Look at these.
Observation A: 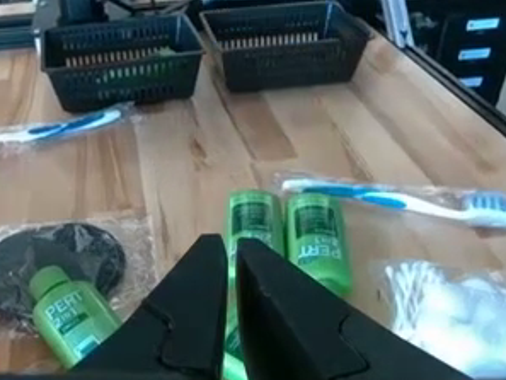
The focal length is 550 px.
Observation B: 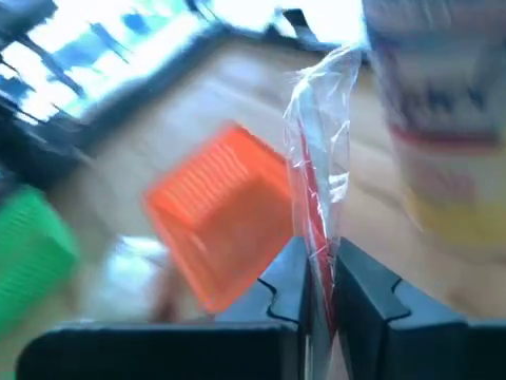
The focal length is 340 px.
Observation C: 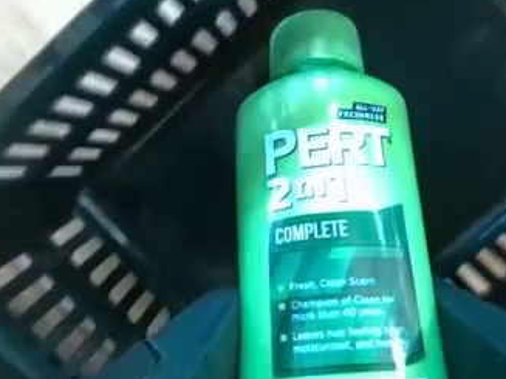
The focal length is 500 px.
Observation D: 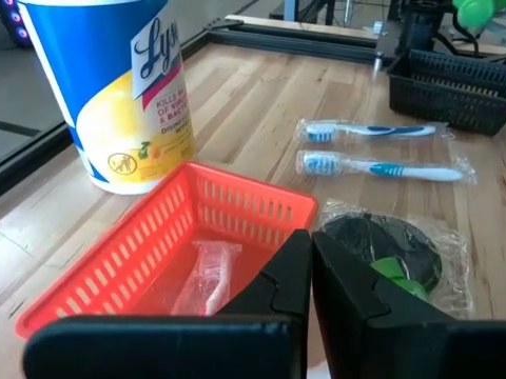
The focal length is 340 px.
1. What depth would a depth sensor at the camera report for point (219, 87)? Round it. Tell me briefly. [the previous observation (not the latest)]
Close to 0.14 m.
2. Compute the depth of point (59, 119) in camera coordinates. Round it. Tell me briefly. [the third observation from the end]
0.56 m.
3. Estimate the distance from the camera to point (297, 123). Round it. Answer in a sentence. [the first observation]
Its depth is about 0.52 m.
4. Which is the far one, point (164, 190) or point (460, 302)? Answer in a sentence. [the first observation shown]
It would be point (164, 190).
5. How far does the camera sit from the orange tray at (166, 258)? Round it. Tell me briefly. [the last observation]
Maybe 0.26 m.
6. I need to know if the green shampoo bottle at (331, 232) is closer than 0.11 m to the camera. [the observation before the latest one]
Yes.
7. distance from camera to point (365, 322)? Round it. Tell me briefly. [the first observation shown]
0.07 m or so.
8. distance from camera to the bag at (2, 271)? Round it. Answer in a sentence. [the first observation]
It's roughly 0.33 m from the lens.
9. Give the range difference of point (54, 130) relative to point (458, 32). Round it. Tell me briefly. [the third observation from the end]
Roughly 0.44 m farther from the camera.
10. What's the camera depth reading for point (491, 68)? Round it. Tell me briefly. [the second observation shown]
0.11 m or so.
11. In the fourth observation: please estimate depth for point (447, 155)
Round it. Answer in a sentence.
Its depth is about 0.36 m.
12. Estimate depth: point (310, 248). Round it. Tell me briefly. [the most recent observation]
Estimated at 0.09 m.
